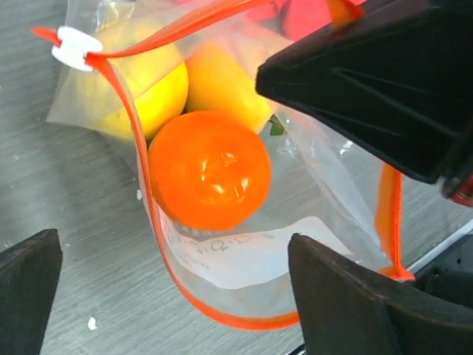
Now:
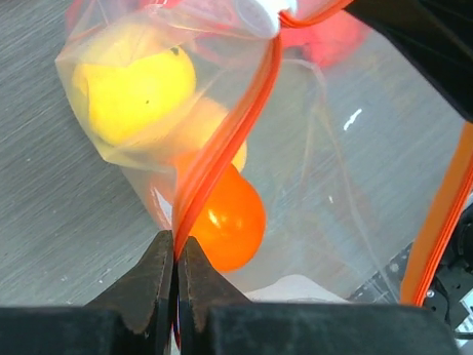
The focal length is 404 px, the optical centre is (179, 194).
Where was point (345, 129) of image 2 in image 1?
[341, 153]
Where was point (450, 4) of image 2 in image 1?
moved
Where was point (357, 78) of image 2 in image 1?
hidden
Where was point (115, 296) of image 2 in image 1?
on the gripper
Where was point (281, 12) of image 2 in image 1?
moved
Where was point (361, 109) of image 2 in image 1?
hidden
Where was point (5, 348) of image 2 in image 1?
on the gripper
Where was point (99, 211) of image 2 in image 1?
[71, 171]
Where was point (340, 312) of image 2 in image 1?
on the gripper
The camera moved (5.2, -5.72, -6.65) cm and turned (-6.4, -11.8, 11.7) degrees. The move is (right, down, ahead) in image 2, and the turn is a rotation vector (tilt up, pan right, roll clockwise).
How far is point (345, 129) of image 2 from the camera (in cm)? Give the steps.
Match in image 1: (341, 153)
Lens distortion: small
Corrected for the turn = (341, 153) rotated by (6.4, 11.8, -11.7) degrees = (434, 53)
Shift in x = 434 - 345 = 89 px
Pixels from centre = 434 - 179 = 255 px
Depth = (focal length * move right - pixels from centre * move ahead) / shift = (404 * 5.2 - 255 * (-6.65)) / 89 = (2100.8 - (-1695.75)) / 89 = 3796.55 / 89 = 42.7 cm
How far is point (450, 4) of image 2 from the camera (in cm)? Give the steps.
Match in image 1: it moved, so can't triangulate
Depth by eye ~ 12.7 cm
